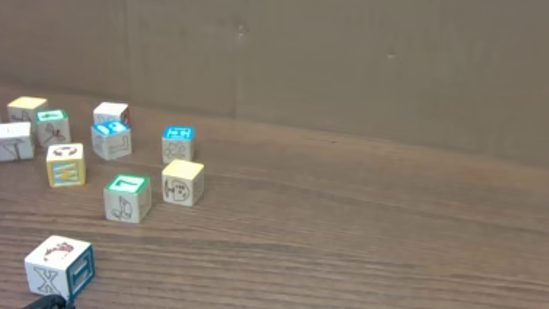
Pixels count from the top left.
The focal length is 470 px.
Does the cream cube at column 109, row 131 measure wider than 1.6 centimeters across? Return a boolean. true
